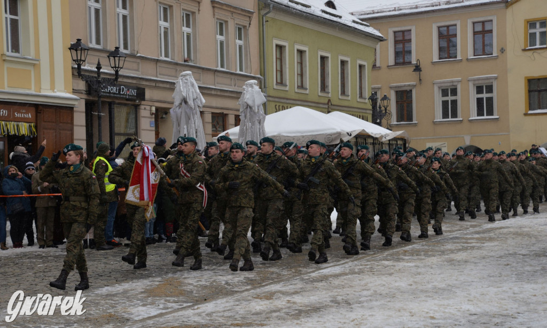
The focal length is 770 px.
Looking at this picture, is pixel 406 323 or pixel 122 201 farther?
pixel 122 201

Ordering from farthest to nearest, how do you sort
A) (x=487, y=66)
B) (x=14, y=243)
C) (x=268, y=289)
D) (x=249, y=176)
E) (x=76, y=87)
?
(x=487, y=66) → (x=76, y=87) → (x=14, y=243) → (x=249, y=176) → (x=268, y=289)

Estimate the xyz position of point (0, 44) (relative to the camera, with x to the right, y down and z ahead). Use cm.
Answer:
(-656, -288, 1855)

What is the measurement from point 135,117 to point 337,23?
45.2 feet

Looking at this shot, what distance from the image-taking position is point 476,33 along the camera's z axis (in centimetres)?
4325

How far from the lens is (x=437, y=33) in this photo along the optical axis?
44.2 meters

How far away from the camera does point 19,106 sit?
1875 cm

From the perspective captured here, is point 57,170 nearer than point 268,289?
No

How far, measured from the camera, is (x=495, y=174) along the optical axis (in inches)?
775

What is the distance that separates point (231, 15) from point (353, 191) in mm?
15582

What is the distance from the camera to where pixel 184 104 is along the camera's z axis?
17.7 m

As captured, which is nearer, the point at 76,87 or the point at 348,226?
the point at 348,226

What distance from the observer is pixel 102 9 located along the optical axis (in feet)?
70.8

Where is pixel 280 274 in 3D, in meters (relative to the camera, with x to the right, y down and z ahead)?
(0.09, 1.49, 10.40)

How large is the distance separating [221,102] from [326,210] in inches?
597

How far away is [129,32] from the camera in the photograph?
2258 centimetres

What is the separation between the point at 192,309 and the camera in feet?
26.2

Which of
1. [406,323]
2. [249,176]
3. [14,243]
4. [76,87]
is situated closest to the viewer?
[406,323]

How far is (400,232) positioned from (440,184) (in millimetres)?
1296

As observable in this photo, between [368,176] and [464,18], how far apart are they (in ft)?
107

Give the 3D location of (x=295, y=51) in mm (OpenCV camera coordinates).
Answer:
(869, -4540, 31062)

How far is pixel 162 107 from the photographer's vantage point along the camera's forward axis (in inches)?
930

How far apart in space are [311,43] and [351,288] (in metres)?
24.1
